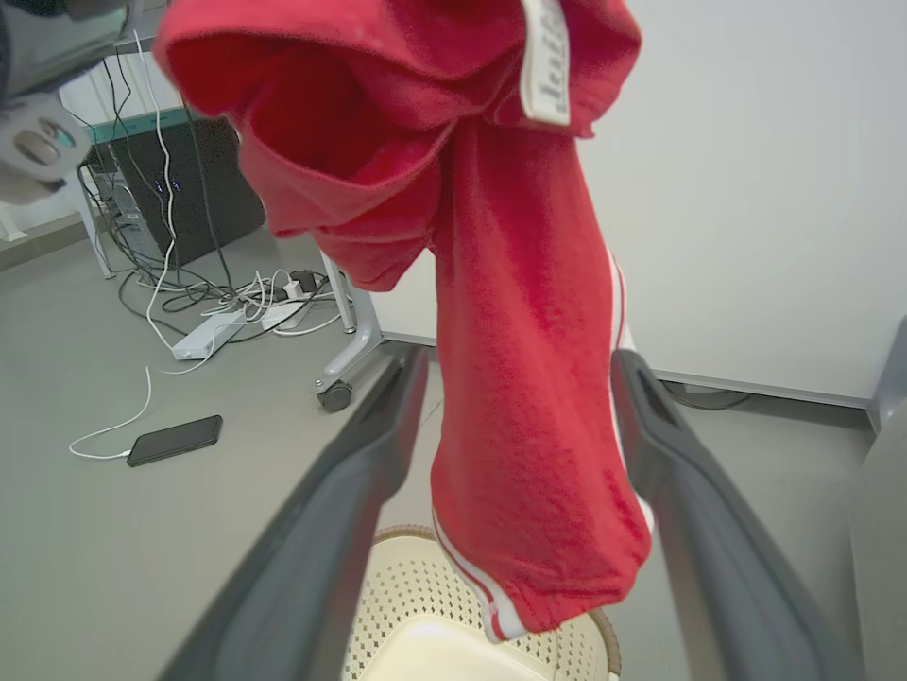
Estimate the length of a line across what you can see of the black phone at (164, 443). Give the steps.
Actual size ≈ 16.8 cm
Opposite edges: (130, 453), (220, 428)
Apparent size = √((220 − 130)² + (453 − 428)²) = 93 px
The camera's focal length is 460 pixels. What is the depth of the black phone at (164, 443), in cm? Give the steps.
Depth = focal length × actual size ÷ apparent size = 460 × 16.8 ÷ 93 = 83.1 cm
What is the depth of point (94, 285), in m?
1.637
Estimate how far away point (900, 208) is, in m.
0.554
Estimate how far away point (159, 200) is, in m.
1.539
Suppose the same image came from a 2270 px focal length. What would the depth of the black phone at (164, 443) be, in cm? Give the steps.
Depth = focal length × actual size ÷ apparent size = 2270 × 16.8 ÷ 93 = 410.1 cm
